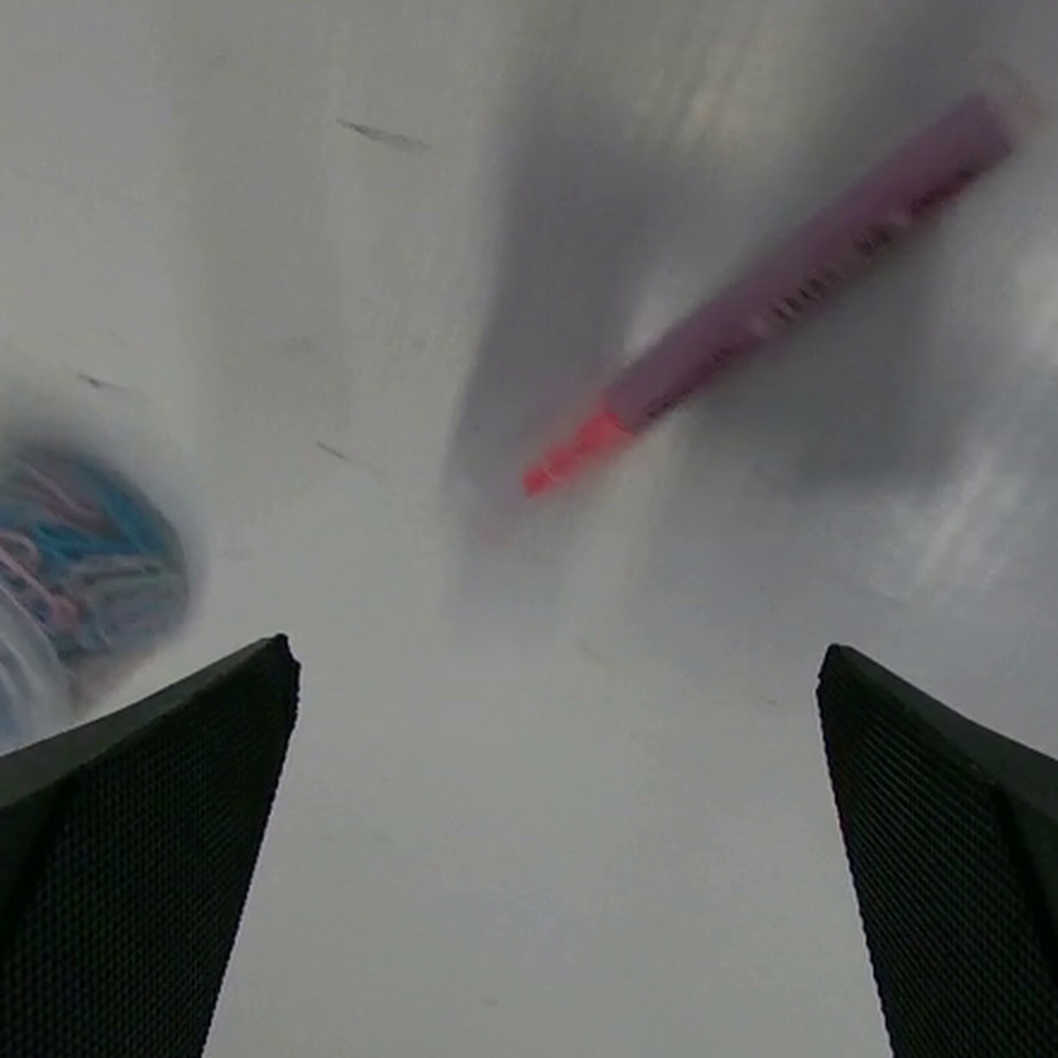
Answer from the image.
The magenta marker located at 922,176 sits 14.2 cm from the camera.
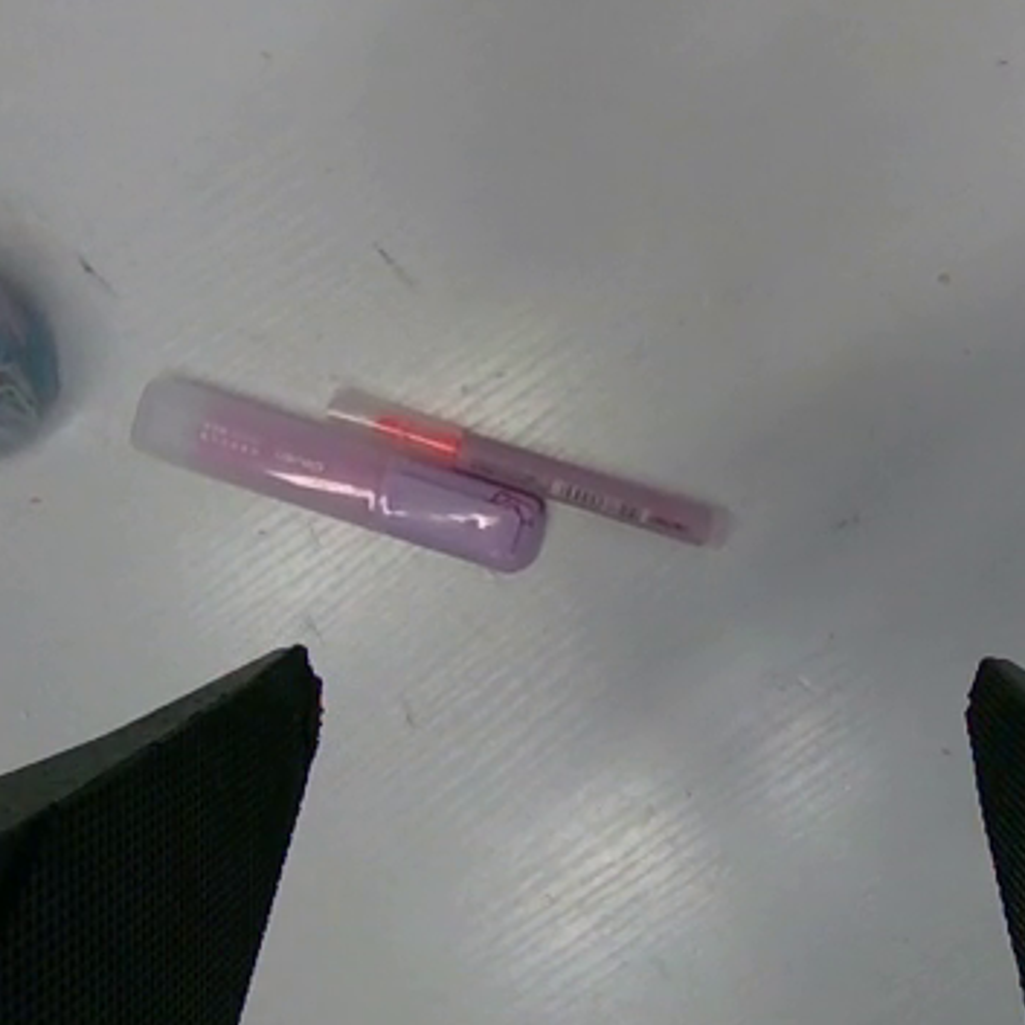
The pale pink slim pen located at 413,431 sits 32.8 cm from the camera.
